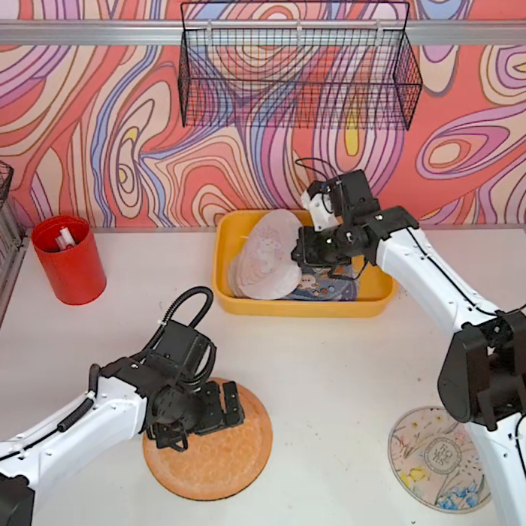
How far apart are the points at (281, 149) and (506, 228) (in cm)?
56.5
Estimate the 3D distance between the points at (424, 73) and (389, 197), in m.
0.28
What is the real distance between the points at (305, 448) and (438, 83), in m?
0.70
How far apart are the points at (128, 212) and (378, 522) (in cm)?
80.0
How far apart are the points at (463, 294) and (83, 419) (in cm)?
45.3
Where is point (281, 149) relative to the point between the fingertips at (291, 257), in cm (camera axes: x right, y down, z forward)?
-1.4, -22.4, 11.1
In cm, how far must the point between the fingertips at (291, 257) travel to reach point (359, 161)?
28.6
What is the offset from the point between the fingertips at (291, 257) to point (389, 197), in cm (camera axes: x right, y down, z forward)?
22.8, -14.1, 19.7
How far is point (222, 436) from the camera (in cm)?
92.0
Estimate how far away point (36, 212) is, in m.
1.22
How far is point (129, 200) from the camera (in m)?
1.20
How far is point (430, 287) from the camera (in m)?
0.68
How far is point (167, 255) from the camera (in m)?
1.25
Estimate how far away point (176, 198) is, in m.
1.20
